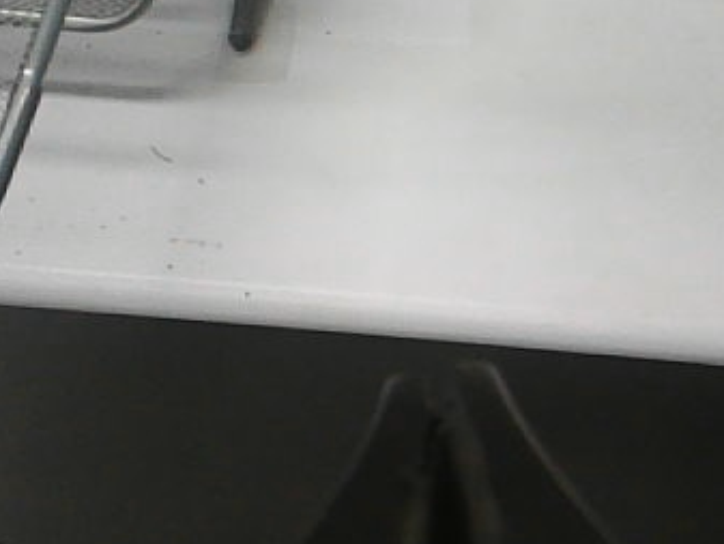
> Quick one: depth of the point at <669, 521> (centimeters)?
Around 103.2 cm.
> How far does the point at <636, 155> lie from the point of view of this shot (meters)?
The depth is 0.414 m.
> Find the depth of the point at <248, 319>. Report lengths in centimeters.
The point at <248, 319> sits about 40.7 cm away.
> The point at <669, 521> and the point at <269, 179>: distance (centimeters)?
Around 74.8 cm.
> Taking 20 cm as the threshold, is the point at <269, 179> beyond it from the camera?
Yes.
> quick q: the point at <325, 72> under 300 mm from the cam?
No.
